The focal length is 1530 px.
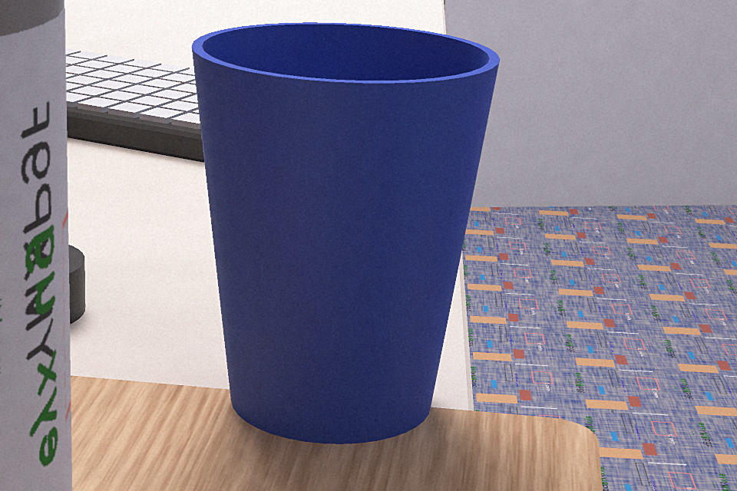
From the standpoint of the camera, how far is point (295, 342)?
439 millimetres

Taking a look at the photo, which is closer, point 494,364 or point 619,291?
point 494,364

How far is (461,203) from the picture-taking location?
17.39 inches

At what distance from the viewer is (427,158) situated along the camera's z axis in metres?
0.421

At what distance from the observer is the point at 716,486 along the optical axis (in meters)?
2.523

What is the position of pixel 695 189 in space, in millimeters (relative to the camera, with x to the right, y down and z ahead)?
(878, -149, 4092)

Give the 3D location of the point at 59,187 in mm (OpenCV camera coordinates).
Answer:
(-49, -9, 244)

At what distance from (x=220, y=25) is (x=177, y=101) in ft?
1.050

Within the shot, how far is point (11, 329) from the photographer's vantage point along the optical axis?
0.233 m

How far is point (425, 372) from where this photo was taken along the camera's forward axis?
458 mm

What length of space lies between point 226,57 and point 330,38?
0.127 feet

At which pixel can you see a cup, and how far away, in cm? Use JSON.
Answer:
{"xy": [338, 215], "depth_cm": 42.0}

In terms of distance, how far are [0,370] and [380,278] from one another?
0.207 metres

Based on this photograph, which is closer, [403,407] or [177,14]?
[403,407]

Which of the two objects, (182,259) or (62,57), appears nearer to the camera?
(62,57)

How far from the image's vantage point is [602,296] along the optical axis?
133.04 inches

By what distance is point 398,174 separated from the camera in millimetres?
418

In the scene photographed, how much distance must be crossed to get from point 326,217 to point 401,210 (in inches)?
0.82
